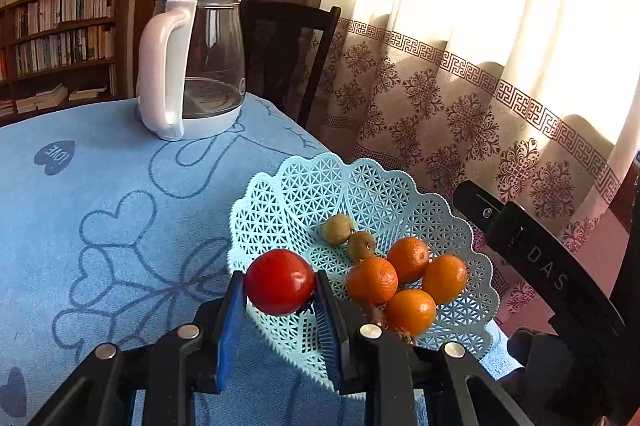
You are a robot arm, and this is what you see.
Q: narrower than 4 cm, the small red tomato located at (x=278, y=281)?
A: yes
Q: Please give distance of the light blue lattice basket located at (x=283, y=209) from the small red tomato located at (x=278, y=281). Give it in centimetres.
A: 13.0
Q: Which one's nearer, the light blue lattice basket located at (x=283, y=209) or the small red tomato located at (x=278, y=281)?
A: small red tomato
